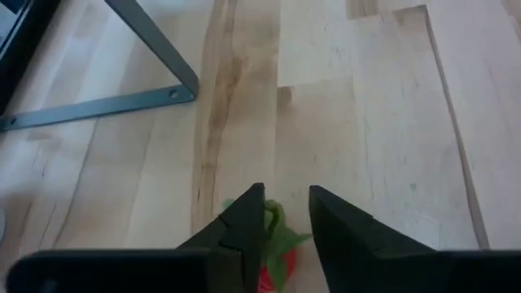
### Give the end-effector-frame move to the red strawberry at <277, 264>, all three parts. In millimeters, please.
4 mm left, then 31 mm down, then 6 mm back

